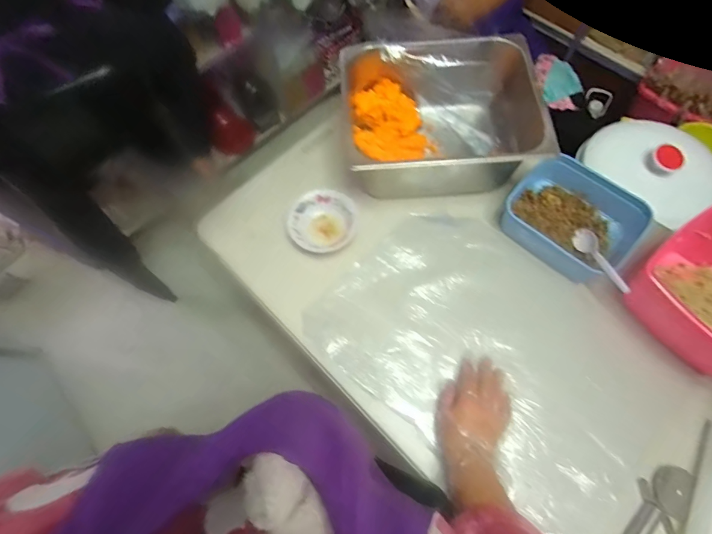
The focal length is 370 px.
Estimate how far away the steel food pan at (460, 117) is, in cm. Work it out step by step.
Edge pixels: (340, 125), (553, 125)
Real span across the line of sight ≈ 38.0 cm
Span in the image = 553 - 340 = 213 px
Distance from the camera = focal length * real span / span in the image = 370 * 38.0 / 213 = 66.0 cm
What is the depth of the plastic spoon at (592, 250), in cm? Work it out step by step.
Edge pixels: (572, 236), (630, 291)
Real span across the line of sight ≈ 12.5 cm
Span in the image = sqrt((630 - 572)^2 + (291 - 236)^2) = 80 px
Distance from the camera = focal length * real span / span in the image = 370 * 12.5 / 80 = 57.8 cm
